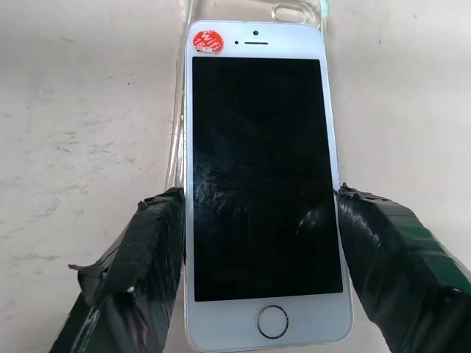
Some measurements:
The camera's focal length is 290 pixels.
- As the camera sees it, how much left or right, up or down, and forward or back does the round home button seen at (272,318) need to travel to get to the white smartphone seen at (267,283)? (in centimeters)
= 0.1 to the left, 1.0 up, 0.2 forward
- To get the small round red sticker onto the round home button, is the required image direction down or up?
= down
